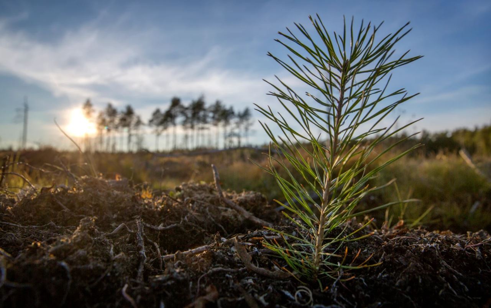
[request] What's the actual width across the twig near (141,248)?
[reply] 0.5cm
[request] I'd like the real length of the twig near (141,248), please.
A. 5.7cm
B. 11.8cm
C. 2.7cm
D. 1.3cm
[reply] A
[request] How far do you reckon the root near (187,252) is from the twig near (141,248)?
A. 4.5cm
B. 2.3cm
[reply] A
